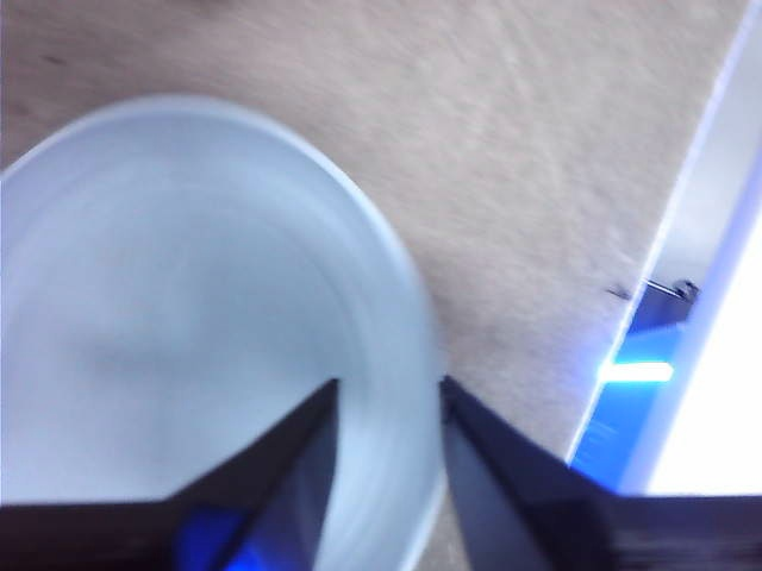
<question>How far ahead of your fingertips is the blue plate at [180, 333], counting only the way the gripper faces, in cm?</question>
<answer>8.4 cm</answer>
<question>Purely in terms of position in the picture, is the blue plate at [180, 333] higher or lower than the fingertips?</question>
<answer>higher</answer>
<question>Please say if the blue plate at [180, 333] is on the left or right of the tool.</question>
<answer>left</answer>
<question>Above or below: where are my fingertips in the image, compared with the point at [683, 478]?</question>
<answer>above</answer>
